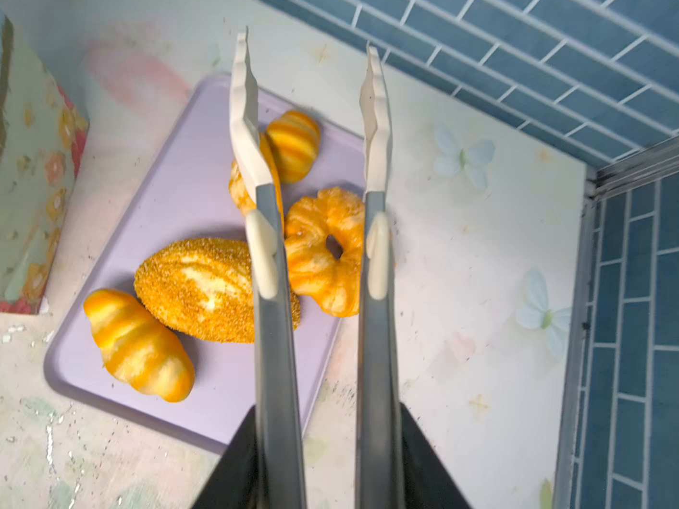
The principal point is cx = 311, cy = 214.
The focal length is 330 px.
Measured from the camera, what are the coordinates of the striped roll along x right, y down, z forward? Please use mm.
(-34, -112, 387)

